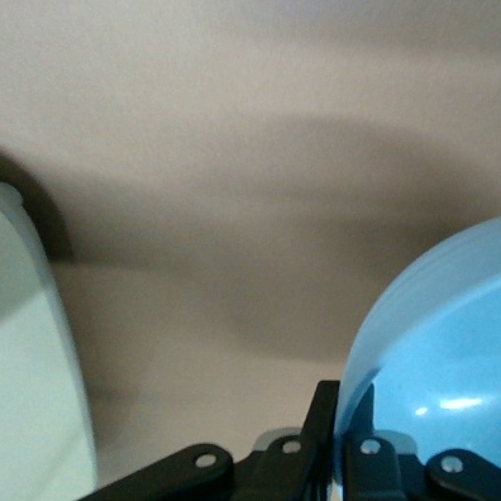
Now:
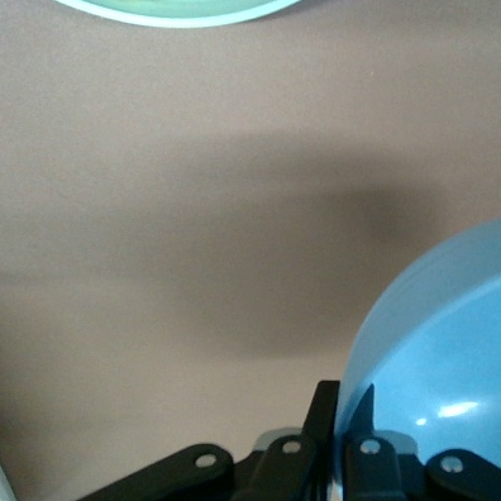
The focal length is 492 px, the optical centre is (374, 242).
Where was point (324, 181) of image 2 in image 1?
out of view
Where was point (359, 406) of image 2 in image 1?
on the gripper
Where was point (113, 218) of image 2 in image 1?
[288, 147]
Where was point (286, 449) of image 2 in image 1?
on the gripper
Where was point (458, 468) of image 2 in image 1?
on the gripper
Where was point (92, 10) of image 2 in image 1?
out of view
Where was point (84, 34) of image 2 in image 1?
out of view
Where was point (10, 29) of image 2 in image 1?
out of view
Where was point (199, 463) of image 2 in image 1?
on the gripper
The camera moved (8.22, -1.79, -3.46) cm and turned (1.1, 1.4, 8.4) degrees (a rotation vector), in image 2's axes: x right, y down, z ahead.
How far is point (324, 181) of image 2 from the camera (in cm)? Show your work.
Match in image 1: out of view, so can't triangulate
Depth: about 24.1 cm
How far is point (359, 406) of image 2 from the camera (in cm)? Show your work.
Match in image 1: it moves with the camera, so can't triangulate
Depth: about 13.4 cm
